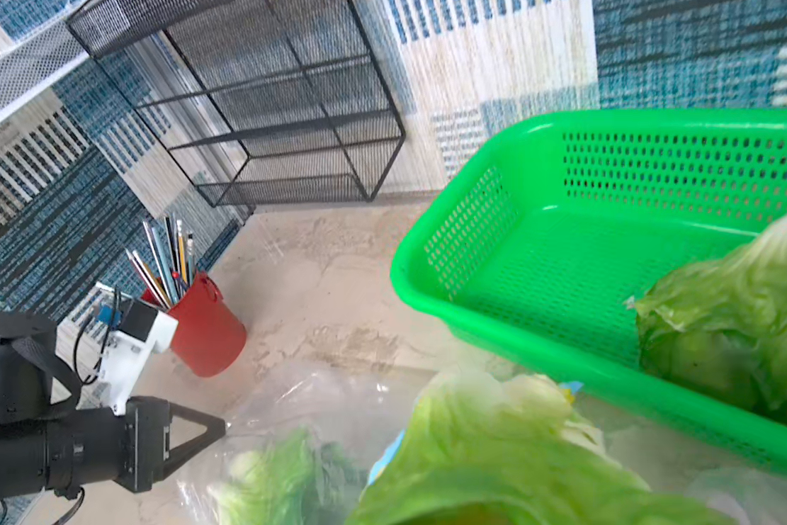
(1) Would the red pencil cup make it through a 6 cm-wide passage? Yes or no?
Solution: no
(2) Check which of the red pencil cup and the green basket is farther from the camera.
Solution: the red pencil cup
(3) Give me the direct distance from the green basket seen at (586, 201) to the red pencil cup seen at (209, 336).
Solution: 47.3 cm
